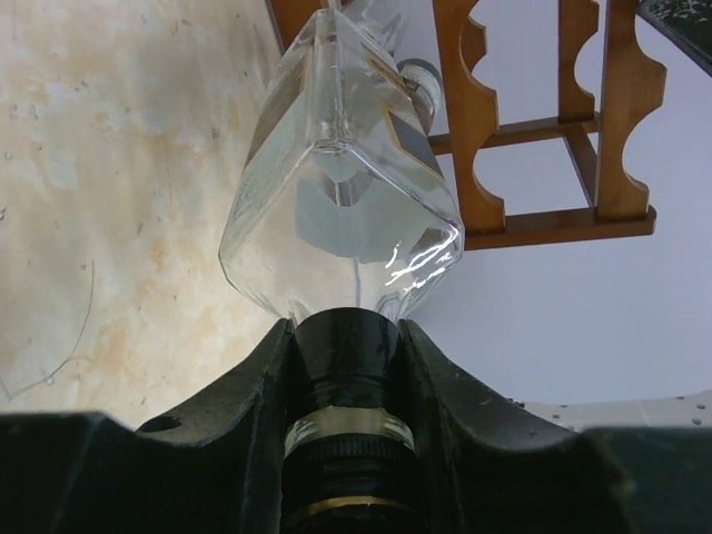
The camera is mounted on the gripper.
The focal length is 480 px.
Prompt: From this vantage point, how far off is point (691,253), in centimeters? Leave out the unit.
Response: 69.3

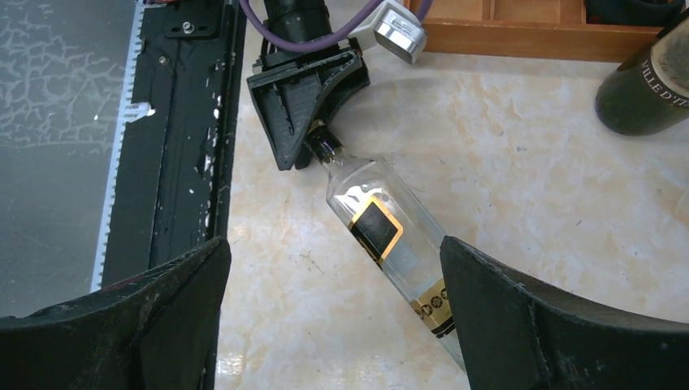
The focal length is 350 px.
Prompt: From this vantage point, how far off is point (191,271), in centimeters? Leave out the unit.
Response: 11.0

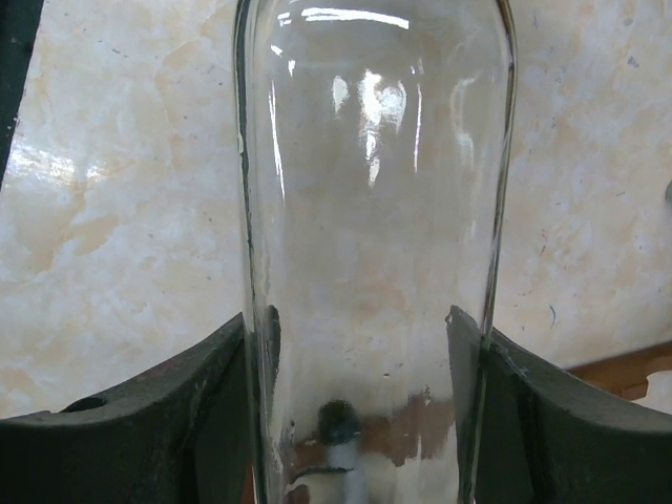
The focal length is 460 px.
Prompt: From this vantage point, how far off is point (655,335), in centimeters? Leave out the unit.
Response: 38.5

